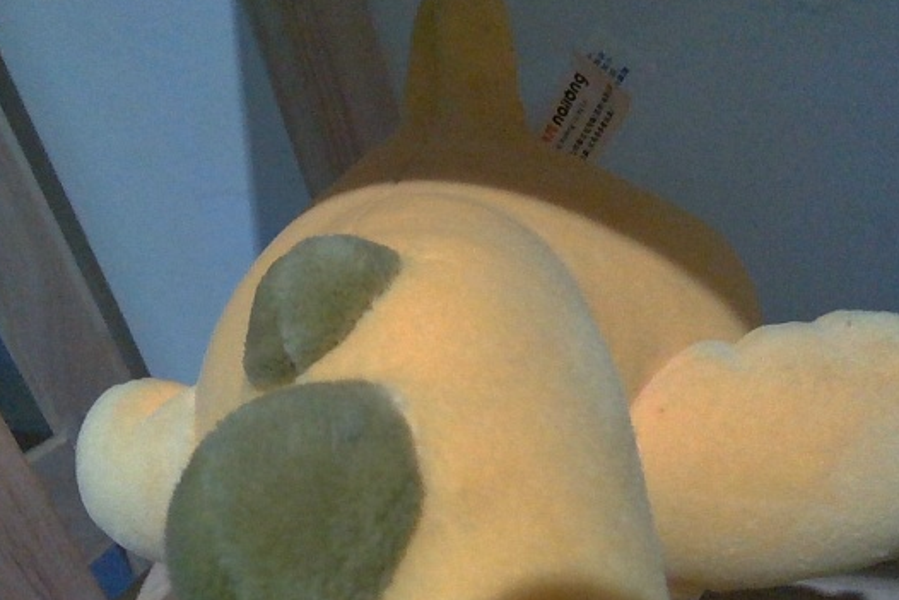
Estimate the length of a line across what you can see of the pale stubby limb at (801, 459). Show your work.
True span: about 4.1 cm
Edge pixels: (768, 327), (830, 573)
Span in pixels = sqrt((830 - 768)^2 + (573 - 327)^2) = 254 px
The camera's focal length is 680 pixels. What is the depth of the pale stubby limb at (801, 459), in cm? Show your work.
Depth = focal length * true span / span in pixels = 680 * 4.1 / 254 = 11.0 cm
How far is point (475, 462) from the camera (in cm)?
6.1
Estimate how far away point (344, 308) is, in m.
0.069
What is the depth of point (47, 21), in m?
0.414
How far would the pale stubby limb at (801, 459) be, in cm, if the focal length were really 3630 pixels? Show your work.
Depth = focal length * true span / span in pixels = 3630 * 4.1 / 254 = 58.6 cm
